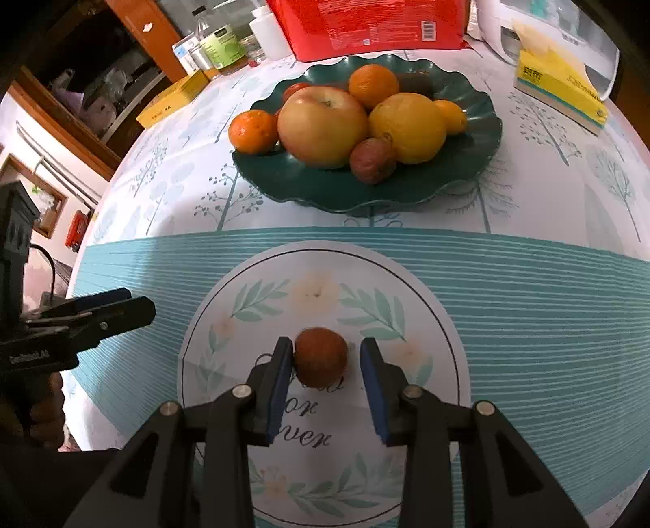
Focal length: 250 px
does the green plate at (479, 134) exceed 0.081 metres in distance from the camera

yes

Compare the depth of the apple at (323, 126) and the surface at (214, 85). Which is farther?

the surface at (214, 85)

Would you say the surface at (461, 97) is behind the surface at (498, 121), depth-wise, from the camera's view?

yes

